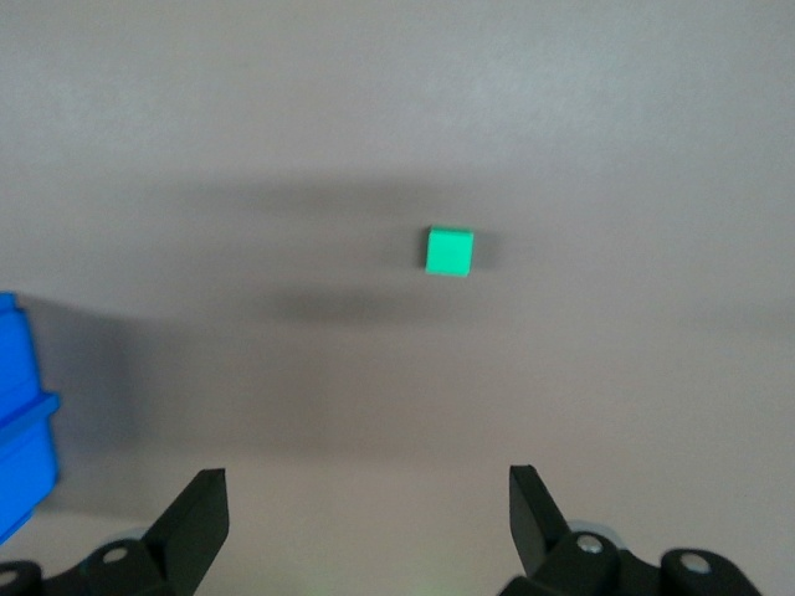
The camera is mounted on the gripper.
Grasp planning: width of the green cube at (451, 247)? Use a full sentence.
The width across the green cube at (451, 247) works out to 3.6 cm.
